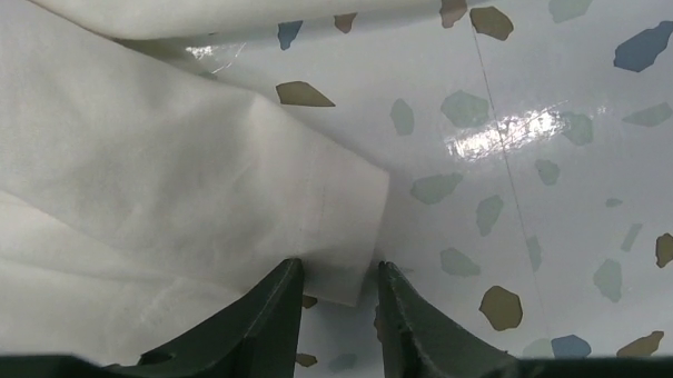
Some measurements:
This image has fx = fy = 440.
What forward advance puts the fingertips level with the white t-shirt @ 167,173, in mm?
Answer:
8 mm
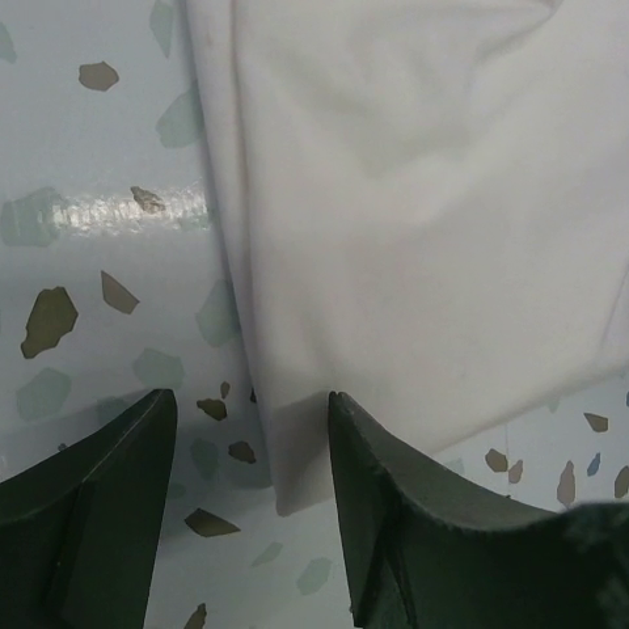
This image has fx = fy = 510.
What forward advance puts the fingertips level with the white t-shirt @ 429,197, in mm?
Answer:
64 mm
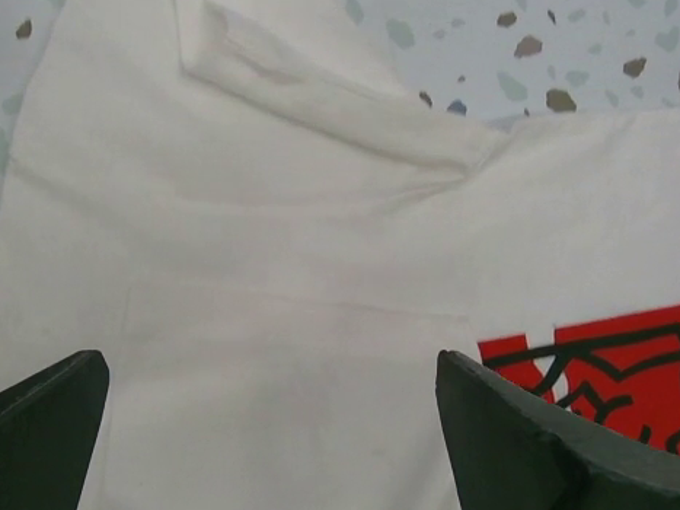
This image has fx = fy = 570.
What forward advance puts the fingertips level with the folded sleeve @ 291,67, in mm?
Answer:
194 mm
